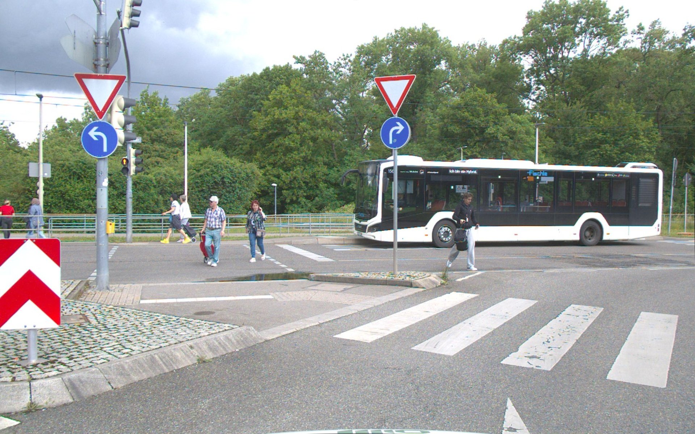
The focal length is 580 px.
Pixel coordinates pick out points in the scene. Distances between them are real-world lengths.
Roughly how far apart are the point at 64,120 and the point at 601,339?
7393 centimetres

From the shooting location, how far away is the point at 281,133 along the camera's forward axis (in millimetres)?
64851

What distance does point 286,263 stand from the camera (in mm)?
14770

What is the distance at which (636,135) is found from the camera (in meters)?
53.4

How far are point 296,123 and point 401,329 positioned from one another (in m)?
60.6

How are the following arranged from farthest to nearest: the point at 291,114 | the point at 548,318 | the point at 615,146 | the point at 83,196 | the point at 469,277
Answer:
1. the point at 291,114
2. the point at 615,146
3. the point at 83,196
4. the point at 469,277
5. the point at 548,318

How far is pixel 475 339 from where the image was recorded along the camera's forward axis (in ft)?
22.2

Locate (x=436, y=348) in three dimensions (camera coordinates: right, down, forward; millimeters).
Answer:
(913, 1425, 6445)

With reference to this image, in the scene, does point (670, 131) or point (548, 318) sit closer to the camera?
point (548, 318)

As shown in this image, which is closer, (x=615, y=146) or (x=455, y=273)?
(x=455, y=273)

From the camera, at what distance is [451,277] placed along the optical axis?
11919 millimetres

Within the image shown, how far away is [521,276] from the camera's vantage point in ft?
40.5

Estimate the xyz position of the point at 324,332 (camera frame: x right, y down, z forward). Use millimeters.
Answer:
(-349, 1359, 7006)

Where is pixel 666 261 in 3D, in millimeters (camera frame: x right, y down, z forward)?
(8564, 1252, 15948)

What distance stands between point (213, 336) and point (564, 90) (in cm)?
8133

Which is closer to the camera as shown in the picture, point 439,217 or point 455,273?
point 455,273

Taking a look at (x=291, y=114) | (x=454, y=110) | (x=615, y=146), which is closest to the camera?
(x=454, y=110)

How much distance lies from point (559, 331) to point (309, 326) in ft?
10.2

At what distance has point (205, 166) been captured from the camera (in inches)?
1647

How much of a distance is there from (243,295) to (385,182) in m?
10.7

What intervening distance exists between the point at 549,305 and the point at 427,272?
3.16 meters

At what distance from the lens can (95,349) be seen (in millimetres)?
5443

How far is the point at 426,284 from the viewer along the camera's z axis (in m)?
10.7
